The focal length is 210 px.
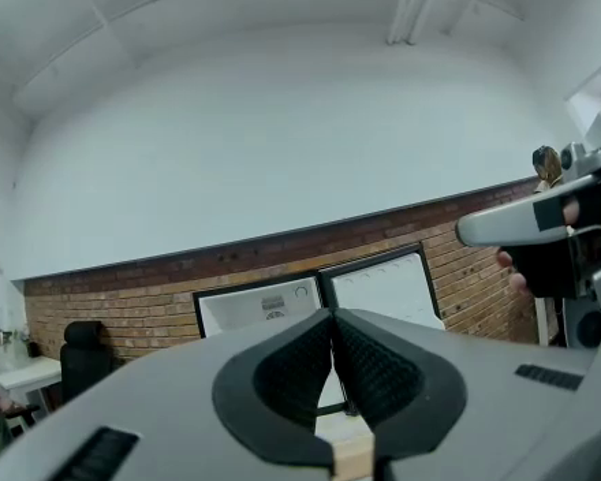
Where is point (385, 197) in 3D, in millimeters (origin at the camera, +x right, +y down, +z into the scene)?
(414, -206, 930)

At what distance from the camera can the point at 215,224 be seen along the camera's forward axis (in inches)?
37.43

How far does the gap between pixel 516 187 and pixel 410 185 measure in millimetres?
1070

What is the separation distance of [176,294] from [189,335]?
225 mm

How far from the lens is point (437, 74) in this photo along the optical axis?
1026mm

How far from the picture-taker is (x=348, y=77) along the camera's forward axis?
1034 millimetres

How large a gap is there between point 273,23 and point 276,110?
0.993 meters

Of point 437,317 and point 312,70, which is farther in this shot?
point 312,70

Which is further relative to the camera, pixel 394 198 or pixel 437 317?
pixel 394 198

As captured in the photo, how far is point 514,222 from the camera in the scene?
8.8cm

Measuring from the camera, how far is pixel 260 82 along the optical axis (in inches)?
41.19

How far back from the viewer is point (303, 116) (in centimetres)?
100.4

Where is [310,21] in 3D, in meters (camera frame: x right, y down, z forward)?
(0.015, -1.756, 1.122)

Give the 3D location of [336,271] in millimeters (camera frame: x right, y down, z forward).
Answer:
(100, 88, 572)

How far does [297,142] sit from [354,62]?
31.21 inches

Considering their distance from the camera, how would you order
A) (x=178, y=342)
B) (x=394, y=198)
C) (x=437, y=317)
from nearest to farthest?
(x=437, y=317)
(x=394, y=198)
(x=178, y=342)

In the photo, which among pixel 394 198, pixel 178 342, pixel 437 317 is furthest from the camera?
pixel 178 342

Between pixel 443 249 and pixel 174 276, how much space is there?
150.6 cm

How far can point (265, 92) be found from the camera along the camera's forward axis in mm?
1034

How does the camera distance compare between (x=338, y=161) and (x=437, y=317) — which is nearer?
(x=437, y=317)

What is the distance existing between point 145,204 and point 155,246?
0.792 feet

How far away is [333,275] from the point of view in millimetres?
568

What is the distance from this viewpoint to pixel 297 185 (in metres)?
0.956
